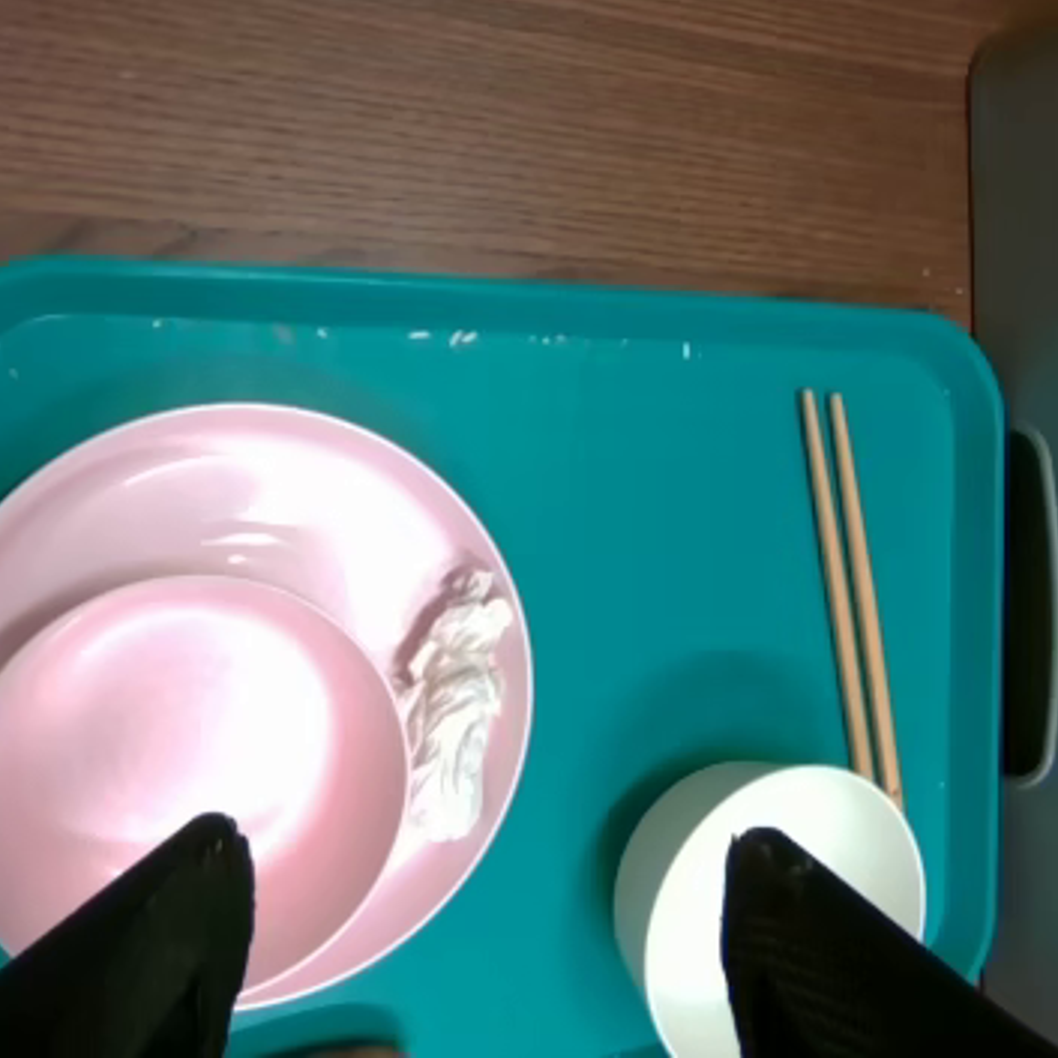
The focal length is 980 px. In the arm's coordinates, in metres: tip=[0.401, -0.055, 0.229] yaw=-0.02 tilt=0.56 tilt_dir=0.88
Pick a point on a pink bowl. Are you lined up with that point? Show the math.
Pink bowl: at (193, 699)
Spot straight below the gripper: (225, 611)
Gap right in the image ~ -0.009 m
Gap up in the image ~ -0.027 m
Image right, in the arm's axes = (cos(yaw), sin(yaw)) = (cos(-0.02), sin(-0.02)) = (1.000, -0.020)
Image up, in the arm's axes = (-sin(yaw), cos(yaw)) = (0.020, 1.000)
Move = gap right * image right + gap up * image up = -0.009 * (1.000, -0.020) + (-0.027) * (0.020, 1.000) = (-0.010, -0.027) m
Goal = tip + move = (0.401, -0.055) + (-0.010, -0.027) = (0.391, -0.082) m
Length of the move = sqrt((-0.010)**2 + (-0.027)**2) = 0.029 m
Lined up (within 0.02 m)? 0.029 >= 0.02, so no
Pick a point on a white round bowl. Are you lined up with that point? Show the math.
White round bowl: at (810, 801)
Spot straight below the gripper: (225, 611)
Gap right in the image ~ 0.195 m
Gap up in the image ~ -0.069 m
Image right, in the arm's axes = (cos(yaw), sin(yaw)) = (cos(-0.02), sin(-0.02)) = (1.000, -0.020)
Image up, in the arm's axes = (-sin(yaw), cos(yaw)) = (0.020, 1.000)
Move = gap right * image right + gap up * image up = 0.195 * (1.000, -0.020) + (-0.069) * (0.020, 1.000) = (0.194, -0.073) m
Goal = tip + move = (0.401, -0.055) + (0.194, -0.073) = (0.595, -0.128) m
Length of the move = sqrt(0.194**2 + (-0.073)**2) = 0.207 m
Lined up (within 0.02 m)? 0.207 >= 0.02, so no
